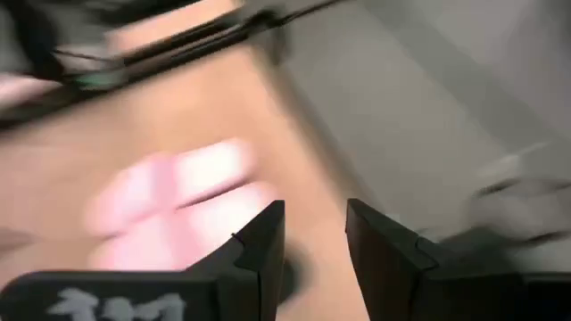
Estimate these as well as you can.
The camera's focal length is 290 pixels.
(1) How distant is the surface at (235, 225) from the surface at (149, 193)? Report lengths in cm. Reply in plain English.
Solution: The surface at (149, 193) and the surface at (235, 225) are 13.3 cm apart.
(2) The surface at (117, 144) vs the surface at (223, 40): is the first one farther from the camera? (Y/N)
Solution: N
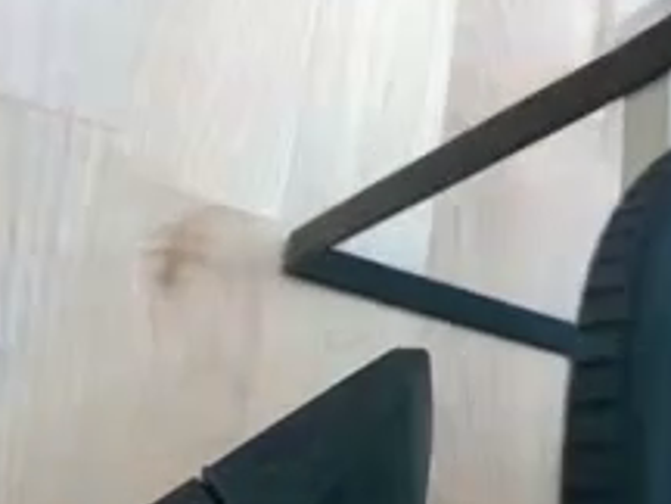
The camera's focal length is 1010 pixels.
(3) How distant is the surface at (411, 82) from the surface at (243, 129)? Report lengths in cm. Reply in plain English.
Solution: The surface at (243, 129) and the surface at (411, 82) are 6.3 cm apart.
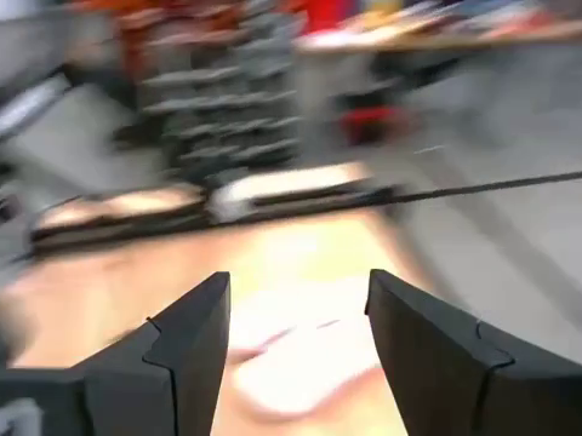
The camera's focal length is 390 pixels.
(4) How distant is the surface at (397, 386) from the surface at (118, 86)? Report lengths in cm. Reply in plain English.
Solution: The surface at (118, 86) and the surface at (397, 386) are 54.7 cm apart.
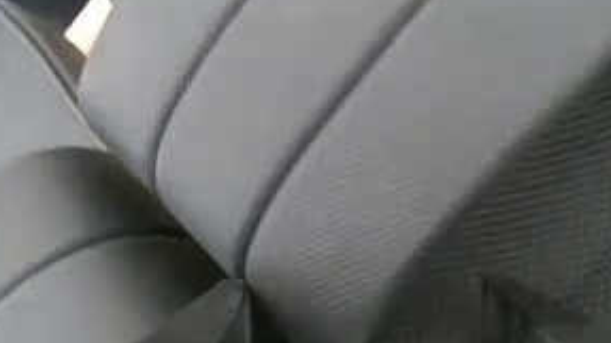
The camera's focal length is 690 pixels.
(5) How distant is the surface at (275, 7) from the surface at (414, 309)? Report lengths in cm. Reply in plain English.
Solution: The surface at (414, 309) and the surface at (275, 7) are 5.3 cm apart.
